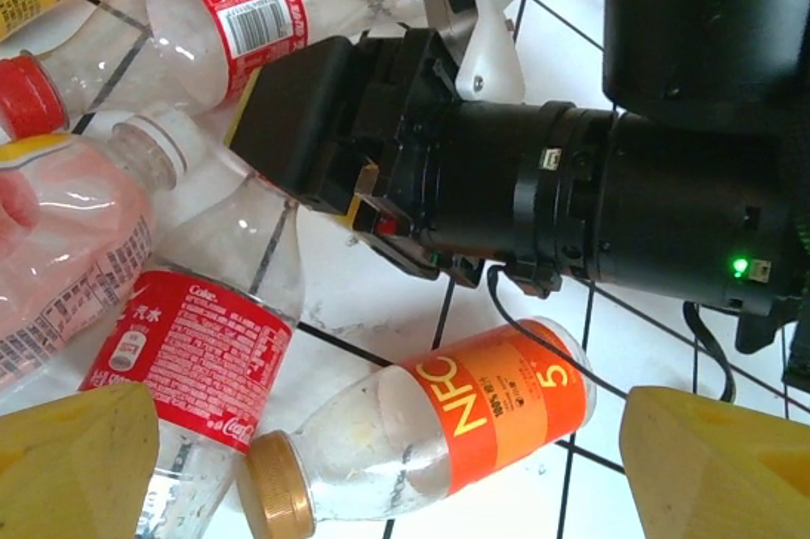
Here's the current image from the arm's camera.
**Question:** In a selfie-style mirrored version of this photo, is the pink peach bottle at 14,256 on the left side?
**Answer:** no

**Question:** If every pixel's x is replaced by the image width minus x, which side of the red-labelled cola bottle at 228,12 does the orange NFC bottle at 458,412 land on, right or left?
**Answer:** left

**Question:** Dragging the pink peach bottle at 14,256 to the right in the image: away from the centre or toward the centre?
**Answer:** toward the centre

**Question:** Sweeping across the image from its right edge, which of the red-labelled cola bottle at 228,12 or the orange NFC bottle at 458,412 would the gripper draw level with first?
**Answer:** the orange NFC bottle

